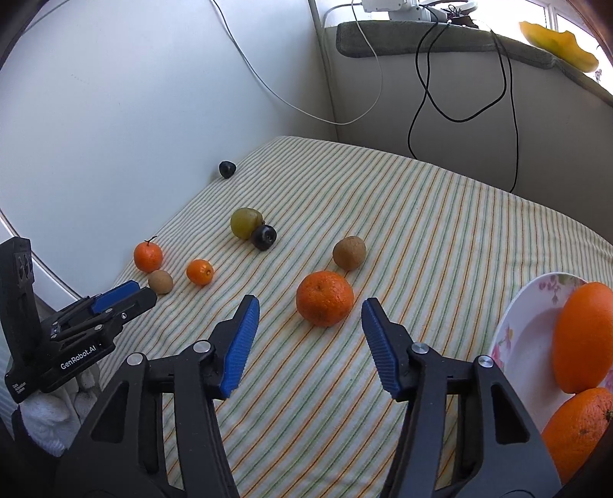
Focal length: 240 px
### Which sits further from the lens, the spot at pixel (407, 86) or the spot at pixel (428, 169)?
Of the spot at pixel (428, 169) and the spot at pixel (407, 86), the more distant from the viewpoint is the spot at pixel (407, 86).

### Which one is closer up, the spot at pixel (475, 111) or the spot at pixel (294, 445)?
Of the spot at pixel (475, 111) and the spot at pixel (294, 445), the one in front from the camera's view is the spot at pixel (294, 445).

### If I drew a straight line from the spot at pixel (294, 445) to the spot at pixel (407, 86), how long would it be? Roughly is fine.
Measured point to point, the spot at pixel (294, 445) and the spot at pixel (407, 86) are 20 inches apart.

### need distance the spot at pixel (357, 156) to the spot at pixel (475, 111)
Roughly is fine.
distance from the spot at pixel (357, 156) to the spot at pixel (475, 111) is roughly 10 inches

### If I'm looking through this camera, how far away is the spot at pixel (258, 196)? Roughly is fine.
The image puts the spot at pixel (258, 196) at a depth of 11 inches.

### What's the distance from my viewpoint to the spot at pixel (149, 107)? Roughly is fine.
The estimated depth of the spot at pixel (149, 107) from the camera is 8 inches.

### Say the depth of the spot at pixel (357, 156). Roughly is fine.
The estimated depth of the spot at pixel (357, 156) from the camera is 12 inches.

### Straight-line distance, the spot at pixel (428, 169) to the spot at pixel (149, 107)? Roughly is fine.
The distance from the spot at pixel (428, 169) to the spot at pixel (149, 107) is 14 inches.

